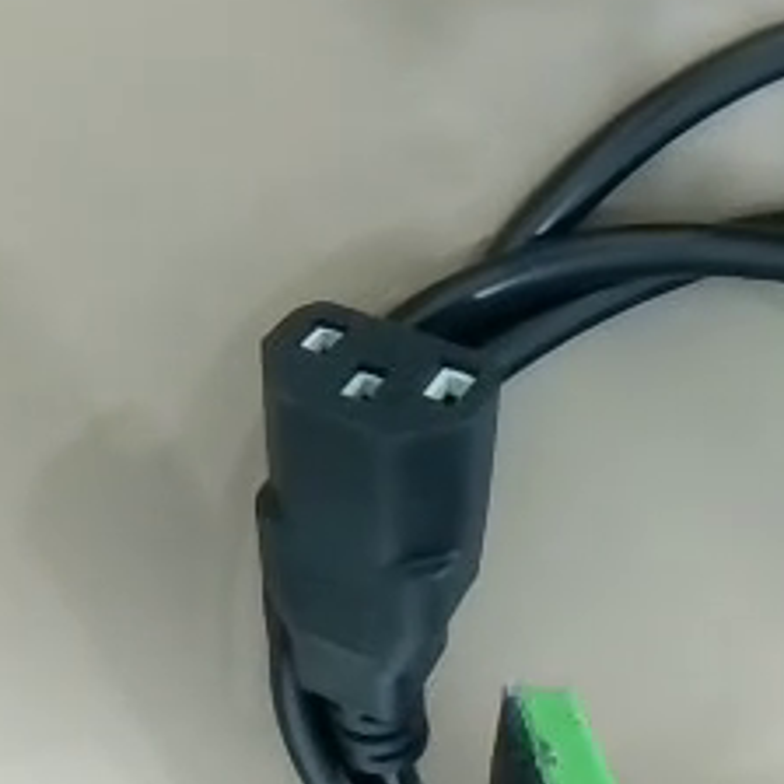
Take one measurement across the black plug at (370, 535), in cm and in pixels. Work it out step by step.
Actual span ≈ 2.3 cm
Opposite edges: (259, 530), (479, 540)
Apparent span = sqrt((479 - 259)^2 + (540 - 530)^2) = 220 px
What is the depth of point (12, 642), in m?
0.152
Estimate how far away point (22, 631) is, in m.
0.152
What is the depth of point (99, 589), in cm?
15.4
